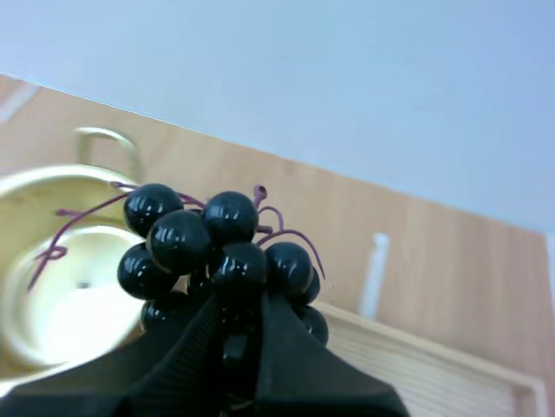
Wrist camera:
Of the two, the grapes at (203,239) and the surface at (96,193), the farther is the surface at (96,193).
The wooden tray at (433,369) is at a depth of 0.253 m.
The surface at (456,316) sits 0.282 m from the camera.
Of the surface at (38,76) and the surface at (370,101), nearest the camera position is the surface at (370,101).
In this image, the depth of the surface at (140,40) is roughly 0.294 m.
The distance between the lens and the surface at (264,208) is 0.328 m.
The surface at (539,178) appears at a camera distance of 0.279 m.
As the crow flies, the wooden tray at (433,369) to the grapes at (203,239) is 0.229 m.
